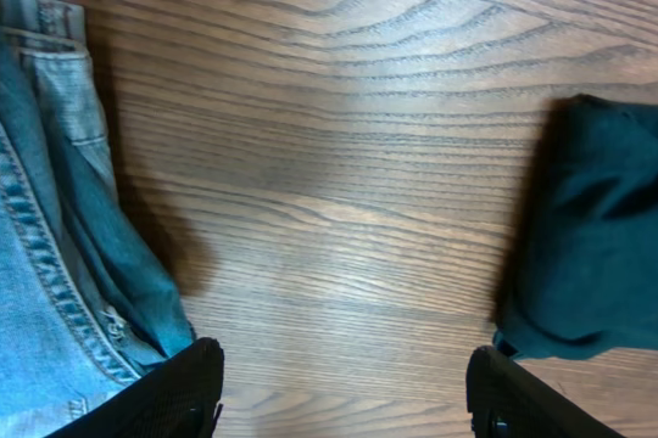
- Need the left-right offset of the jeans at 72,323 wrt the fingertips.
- Should be 12.4 centimeters left.
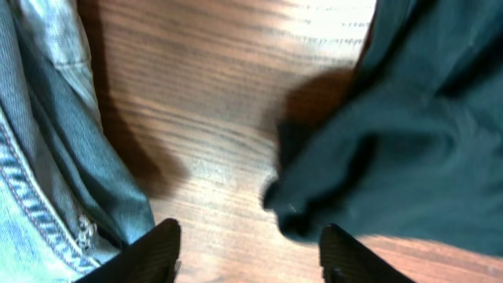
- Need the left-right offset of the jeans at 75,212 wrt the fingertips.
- Should be 9.4 centimeters left.
